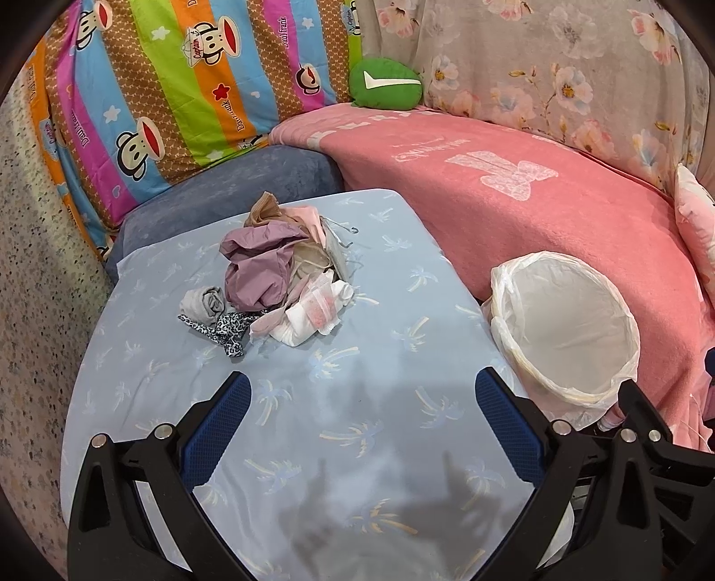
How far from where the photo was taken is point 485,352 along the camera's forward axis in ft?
0.90

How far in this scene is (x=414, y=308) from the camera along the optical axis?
1.080ft

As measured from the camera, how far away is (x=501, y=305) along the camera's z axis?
11.98 inches

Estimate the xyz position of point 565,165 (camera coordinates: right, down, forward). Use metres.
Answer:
(0.574, -0.362, 0.564)

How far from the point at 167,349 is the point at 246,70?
0.99 meters

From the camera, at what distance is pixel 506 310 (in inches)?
15.72

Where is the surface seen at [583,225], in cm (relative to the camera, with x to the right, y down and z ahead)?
(40.2, -12.1, 37.1)

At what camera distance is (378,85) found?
39.48 inches

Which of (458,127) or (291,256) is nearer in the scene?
(291,256)

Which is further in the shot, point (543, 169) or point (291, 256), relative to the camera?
point (543, 169)

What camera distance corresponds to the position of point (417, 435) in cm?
22.3

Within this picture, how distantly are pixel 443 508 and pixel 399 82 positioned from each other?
56.03 inches

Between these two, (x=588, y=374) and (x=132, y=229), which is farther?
(x=132, y=229)

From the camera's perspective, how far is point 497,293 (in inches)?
12.25

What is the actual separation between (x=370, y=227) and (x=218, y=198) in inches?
19.18

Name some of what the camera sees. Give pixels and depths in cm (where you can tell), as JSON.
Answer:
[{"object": "blue-clothed bench", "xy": [357, 429], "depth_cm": 23.1}, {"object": "green cushion", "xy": [385, 89], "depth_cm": 101.1}, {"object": "pink blanket", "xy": [536, 201], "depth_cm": 42.5}, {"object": "floral cover", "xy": [558, 67]}, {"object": "striped monkey-print sheet", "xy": [178, 90], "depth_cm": 57.0}]

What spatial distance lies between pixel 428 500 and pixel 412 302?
0.741 feet

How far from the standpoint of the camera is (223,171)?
2.719 feet
